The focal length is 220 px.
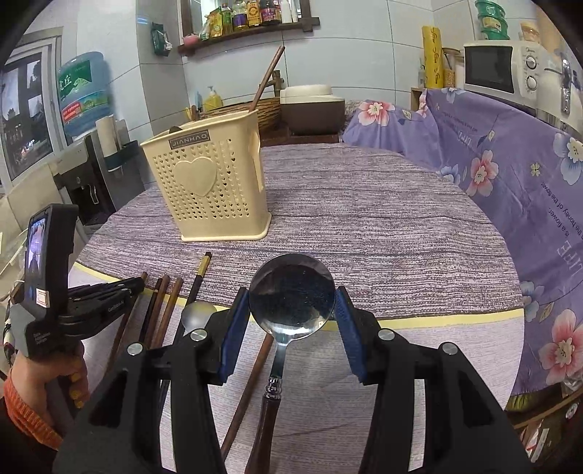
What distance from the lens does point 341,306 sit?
4.02 inches

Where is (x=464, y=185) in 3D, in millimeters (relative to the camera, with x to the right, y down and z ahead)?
(592, -173, 592)

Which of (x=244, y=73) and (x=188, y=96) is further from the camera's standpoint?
(x=188, y=96)

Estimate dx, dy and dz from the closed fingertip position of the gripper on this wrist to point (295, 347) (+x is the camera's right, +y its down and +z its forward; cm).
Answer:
(0.2, 5.5, 3.8)

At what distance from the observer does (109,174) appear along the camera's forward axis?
694 mm

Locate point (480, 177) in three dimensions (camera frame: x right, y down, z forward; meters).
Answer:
(0.574, -0.177, 0.485)

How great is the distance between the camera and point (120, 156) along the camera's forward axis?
67.4 cm

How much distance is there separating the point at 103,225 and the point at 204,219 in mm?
346

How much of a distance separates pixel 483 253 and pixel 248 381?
0.989ft

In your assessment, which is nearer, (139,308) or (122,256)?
(139,308)

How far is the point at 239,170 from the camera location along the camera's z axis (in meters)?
0.229

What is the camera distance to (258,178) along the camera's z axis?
262mm

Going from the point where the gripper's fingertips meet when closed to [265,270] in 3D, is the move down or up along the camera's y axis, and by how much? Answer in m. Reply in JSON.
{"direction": "up", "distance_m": 0.019}

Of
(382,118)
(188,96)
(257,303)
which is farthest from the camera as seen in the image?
(188,96)

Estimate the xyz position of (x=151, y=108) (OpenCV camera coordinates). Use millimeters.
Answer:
(-642, -574, 748)

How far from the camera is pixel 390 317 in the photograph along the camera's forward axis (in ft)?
0.575

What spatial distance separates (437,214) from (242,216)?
0.274 m

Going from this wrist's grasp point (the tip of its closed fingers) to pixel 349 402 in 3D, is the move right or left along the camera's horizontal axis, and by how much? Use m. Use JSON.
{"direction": "right", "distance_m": 0.039}

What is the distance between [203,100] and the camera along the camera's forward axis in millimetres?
1044

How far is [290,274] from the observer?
11.0cm

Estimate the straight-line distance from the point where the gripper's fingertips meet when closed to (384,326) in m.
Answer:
0.097

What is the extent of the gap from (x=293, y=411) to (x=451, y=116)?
1.018m

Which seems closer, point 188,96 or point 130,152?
point 130,152

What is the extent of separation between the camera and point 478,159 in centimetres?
50.6

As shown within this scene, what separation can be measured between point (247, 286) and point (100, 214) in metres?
1.019

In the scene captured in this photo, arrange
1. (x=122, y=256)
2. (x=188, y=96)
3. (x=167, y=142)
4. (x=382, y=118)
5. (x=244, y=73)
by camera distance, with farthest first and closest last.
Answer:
(x=188, y=96), (x=244, y=73), (x=382, y=118), (x=122, y=256), (x=167, y=142)

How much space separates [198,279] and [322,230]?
0.165 metres
